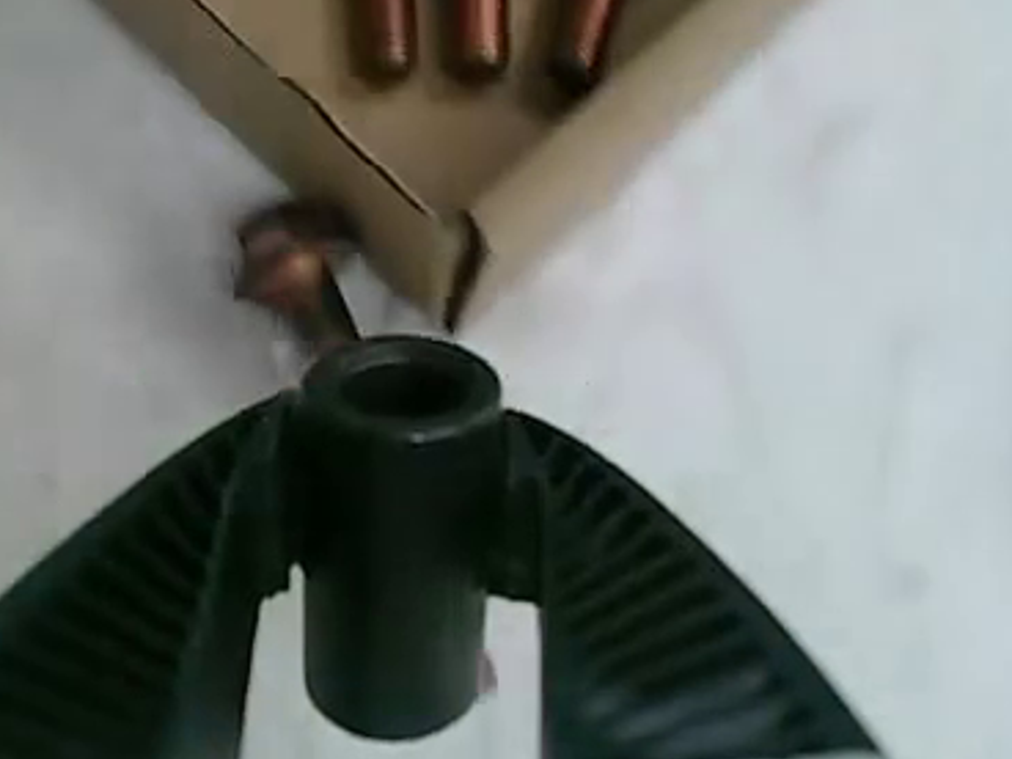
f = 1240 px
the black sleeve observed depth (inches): 4.6
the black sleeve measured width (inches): 0.7
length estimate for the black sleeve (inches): 1.6
